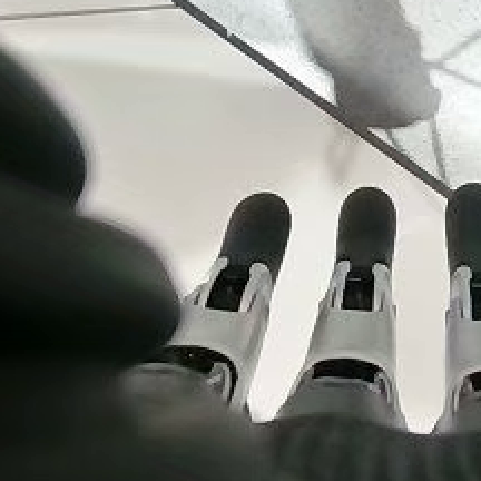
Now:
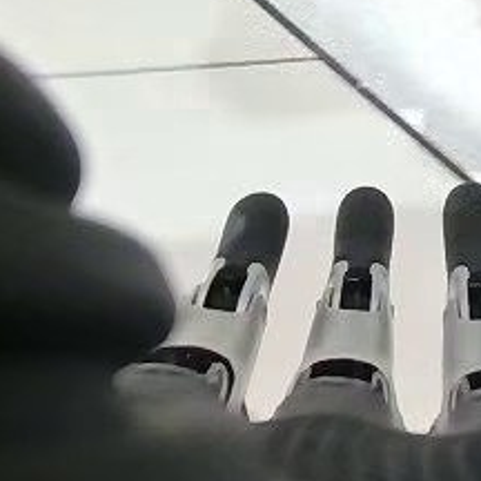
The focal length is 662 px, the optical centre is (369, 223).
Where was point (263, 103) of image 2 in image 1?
[125, 50]
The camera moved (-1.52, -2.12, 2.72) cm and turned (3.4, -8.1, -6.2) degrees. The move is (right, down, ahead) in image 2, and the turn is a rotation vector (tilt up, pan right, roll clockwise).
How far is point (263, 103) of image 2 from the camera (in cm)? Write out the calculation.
Match in image 1: (125, 50)
Lens distortion: small
With the camera's turn undone = (125, 50) rotated by (-3.4, 8.1, 6.2) degrees = (246, 78)
Disparity in y = 78 − 103 = -25 px
Pixels from centre = 78 − 223 = -145 px
Depth = (focal length × move down − pixels from centre × move ahead) ÷ disparity = (662 × (-2.12) − (-145) × 2.72) ÷ (-25) = (-1403.44 − (-394.4)) ÷ (-25) = -1009.04 ÷ (-25) = 40.4 cm
